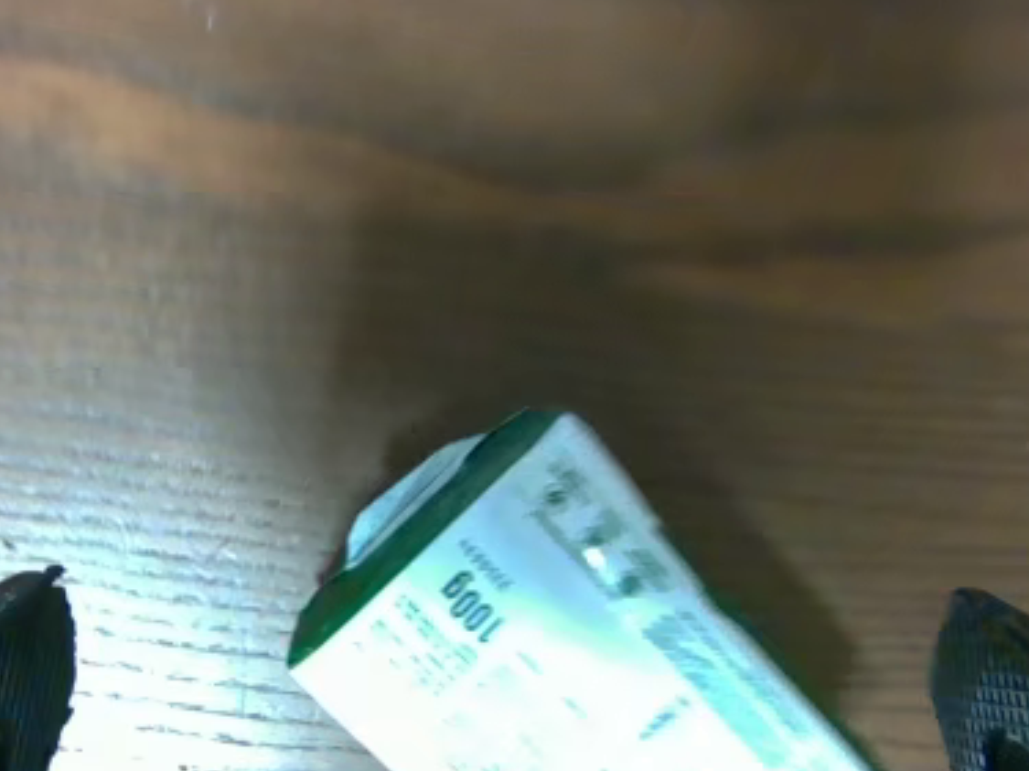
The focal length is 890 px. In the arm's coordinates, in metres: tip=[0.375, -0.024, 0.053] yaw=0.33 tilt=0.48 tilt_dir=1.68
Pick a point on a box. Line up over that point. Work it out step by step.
Box: at (519, 651)
Spot straight below the gripper: (463, 575)
Offset right in the image ~ 0.009 m
Offset up in the image ~ -0.011 m
Image right, in the arm's axes = (cos(yaw), sin(yaw)) = (cos(0.33), sin(0.33)) = (0.946, 0.324)
Image up, in the arm's axes = (-sin(yaw), cos(yaw)) = (-0.324, 0.946)
Move = offset right * image right + offset up * image up = 0.009 * (0.946, 0.324) + (-0.011) * (-0.324, 0.946) = (0.012, -0.007) m
New position = tip + move = (0.375, -0.024) + (0.012, -0.007) = (0.387, -0.031) m
Length of the move = sqrt(0.012**2 + (-0.007)**2) = 0.014 m
Lined up to begin with (within 0.02 m)? 0.014 < 0.02, so yes
